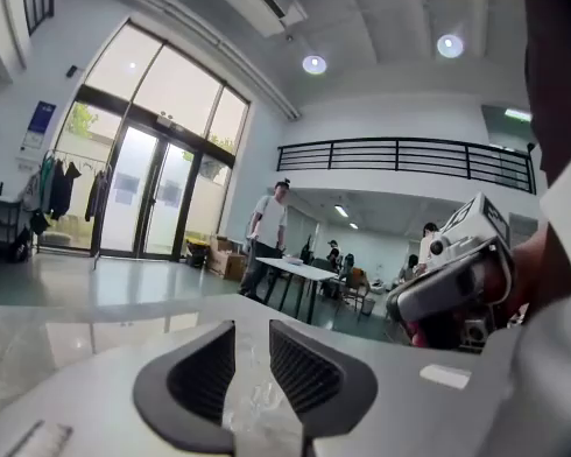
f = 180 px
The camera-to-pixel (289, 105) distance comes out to 14.2 feet.
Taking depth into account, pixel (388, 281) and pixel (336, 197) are 13.2 feet apart.
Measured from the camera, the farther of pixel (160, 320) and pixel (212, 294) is pixel (212, 294).
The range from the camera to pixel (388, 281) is 20.3 feet.
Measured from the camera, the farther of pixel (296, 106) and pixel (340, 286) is pixel (296, 106).
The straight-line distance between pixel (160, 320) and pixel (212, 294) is 6.8 feet.
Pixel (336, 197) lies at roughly 15.3 feet from the camera.
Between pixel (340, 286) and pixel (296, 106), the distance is 16.1 feet.
